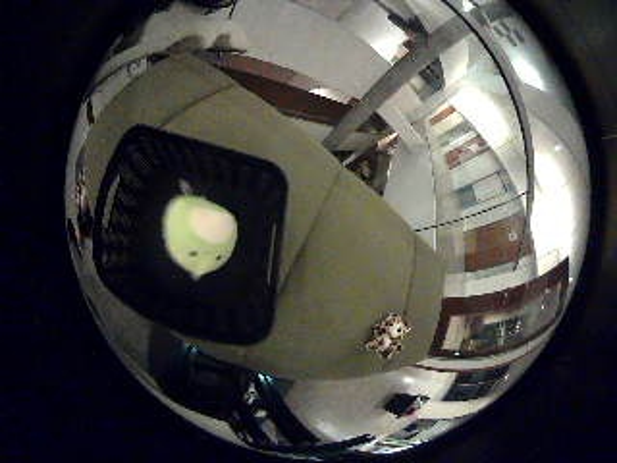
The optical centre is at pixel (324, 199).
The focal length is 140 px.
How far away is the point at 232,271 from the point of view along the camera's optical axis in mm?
257

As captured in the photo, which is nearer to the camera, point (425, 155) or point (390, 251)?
point (390, 251)

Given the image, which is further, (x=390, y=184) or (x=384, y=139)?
(x=384, y=139)

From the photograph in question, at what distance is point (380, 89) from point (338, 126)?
6.468 ft

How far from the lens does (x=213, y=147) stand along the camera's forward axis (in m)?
0.193

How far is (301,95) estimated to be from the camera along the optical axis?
420.6 centimetres

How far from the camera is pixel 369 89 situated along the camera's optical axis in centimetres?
365.0

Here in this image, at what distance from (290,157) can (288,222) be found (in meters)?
0.214

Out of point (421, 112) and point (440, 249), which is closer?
point (440, 249)

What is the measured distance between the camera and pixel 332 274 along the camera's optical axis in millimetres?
389

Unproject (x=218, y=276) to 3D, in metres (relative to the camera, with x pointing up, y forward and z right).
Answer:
(-0.170, 0.236, -0.230)

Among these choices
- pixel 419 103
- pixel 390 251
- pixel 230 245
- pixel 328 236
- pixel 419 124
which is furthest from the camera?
pixel 419 124

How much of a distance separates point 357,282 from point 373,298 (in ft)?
0.329

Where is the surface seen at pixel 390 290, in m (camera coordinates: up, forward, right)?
(-0.372, 0.481, 0.258)

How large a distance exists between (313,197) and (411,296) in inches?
26.11

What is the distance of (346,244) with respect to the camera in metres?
0.452

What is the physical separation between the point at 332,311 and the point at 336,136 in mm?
5582

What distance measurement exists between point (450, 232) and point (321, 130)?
193.78 inches

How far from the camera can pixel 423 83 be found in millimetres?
4073

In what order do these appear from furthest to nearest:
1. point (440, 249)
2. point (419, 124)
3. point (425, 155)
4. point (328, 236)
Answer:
point (419, 124)
point (425, 155)
point (440, 249)
point (328, 236)

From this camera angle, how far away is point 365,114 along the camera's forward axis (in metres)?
4.267

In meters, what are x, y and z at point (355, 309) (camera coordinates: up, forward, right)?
(-0.358, 0.380, 0.095)

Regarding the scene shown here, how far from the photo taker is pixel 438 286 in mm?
707
